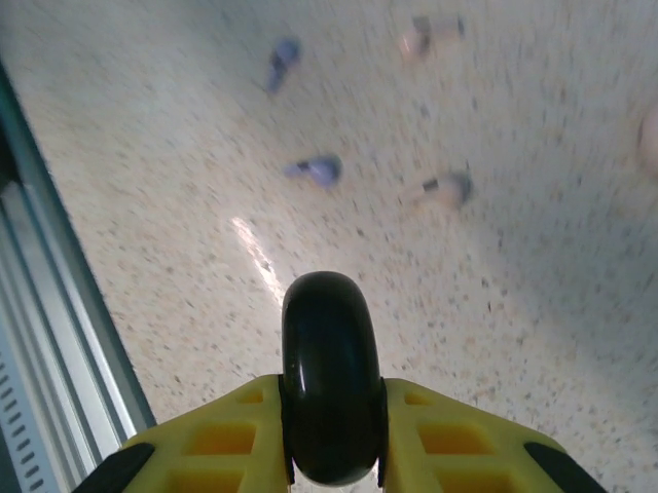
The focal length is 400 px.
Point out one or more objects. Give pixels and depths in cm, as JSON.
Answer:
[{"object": "case", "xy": [329, 390], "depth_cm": 7.8}]

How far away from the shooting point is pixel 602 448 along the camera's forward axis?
179 millimetres

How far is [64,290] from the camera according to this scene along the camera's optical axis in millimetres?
312

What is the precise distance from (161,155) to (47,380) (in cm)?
19.9

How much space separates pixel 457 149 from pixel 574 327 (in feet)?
0.340

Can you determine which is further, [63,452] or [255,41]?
[63,452]

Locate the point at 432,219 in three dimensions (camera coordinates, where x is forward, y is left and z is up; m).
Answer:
(0.213, -0.054, 0.017)

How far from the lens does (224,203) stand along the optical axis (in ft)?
0.857

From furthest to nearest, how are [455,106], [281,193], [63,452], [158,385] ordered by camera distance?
[63,452], [158,385], [281,193], [455,106]

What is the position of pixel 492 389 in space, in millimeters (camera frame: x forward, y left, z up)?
(197, -80, -69)

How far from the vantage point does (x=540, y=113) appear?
197mm

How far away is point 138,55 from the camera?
29.8 centimetres

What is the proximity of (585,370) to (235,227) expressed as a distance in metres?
0.205

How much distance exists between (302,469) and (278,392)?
16mm

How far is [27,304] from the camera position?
1.074 ft

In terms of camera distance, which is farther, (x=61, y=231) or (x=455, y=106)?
(x=61, y=231)

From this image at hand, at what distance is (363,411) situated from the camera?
7.7 centimetres

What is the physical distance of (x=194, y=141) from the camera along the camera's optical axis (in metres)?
0.274
